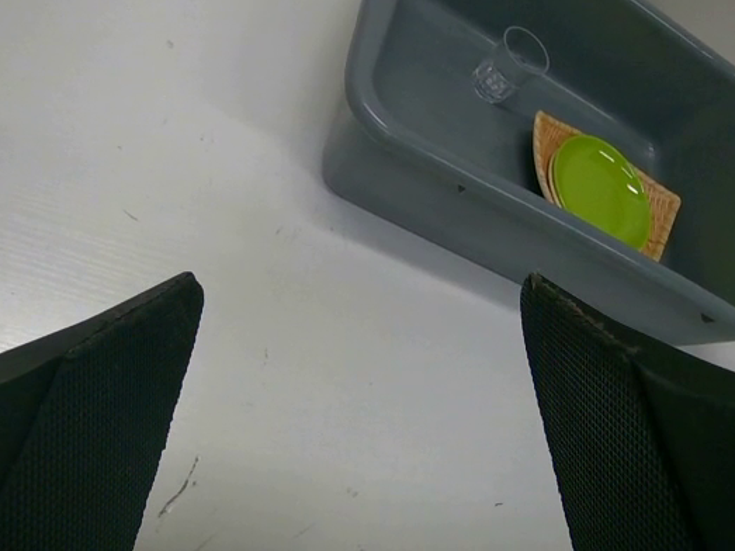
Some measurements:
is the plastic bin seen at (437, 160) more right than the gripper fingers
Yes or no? Yes
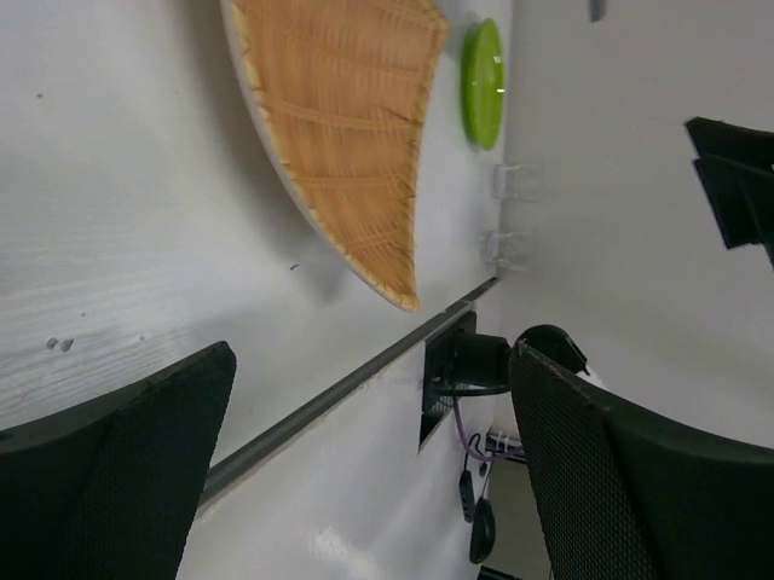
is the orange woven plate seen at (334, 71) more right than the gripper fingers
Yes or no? No
